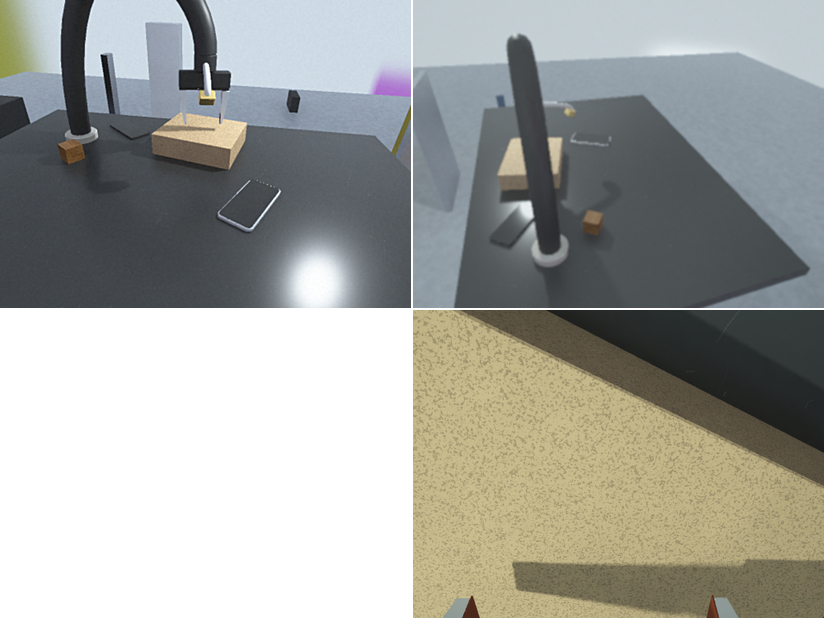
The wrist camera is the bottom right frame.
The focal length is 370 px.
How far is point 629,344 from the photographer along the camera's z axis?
0.174 metres

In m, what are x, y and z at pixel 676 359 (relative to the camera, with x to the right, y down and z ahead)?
(0.027, -0.049, 0.178)

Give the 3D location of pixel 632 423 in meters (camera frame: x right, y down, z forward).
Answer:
(0.005, -0.014, 0.128)

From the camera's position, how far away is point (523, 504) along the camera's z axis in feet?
0.471

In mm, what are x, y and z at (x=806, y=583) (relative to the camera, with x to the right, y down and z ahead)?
(87, 55, 169)

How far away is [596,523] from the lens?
149mm

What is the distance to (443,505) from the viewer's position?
143mm

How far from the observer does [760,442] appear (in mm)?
153

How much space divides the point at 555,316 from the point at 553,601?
12.8cm

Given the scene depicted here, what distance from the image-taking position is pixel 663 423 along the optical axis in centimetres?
12.8

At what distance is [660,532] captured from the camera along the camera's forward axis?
0.498 ft

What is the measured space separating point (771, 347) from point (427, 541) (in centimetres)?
17.4

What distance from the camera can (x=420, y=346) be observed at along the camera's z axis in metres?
0.114

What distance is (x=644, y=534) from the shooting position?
0.152m

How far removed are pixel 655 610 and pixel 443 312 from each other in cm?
14.8

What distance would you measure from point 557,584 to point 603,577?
2.1 cm
